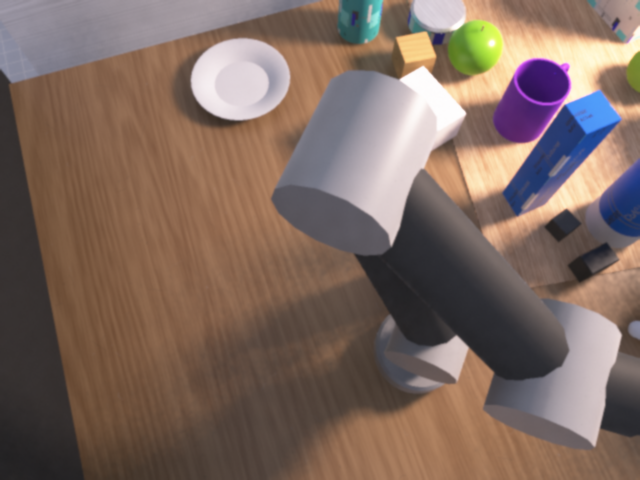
**please estimate depth for the block near [412, 54]**
82.5cm.

**Camera distance of the box near [561, 151]?**
63.5cm.

**I need the actual distance from the block near [412, 54] to the mug near [525, 112], not the on-screen one.**
18.2cm.

**depth of the plate near [240, 79]**
85.7cm.

**From where this photo was taken, how far away is the mug near [525, 112]?**
76.2cm.

**between the spot at [2, 438] and the spot at [470, 319] which is further from camera**
The spot at [2, 438].

**In terms of distance from the camera, does the spot at [629, 107] exceed the spot at [93, 401]?**
Yes.

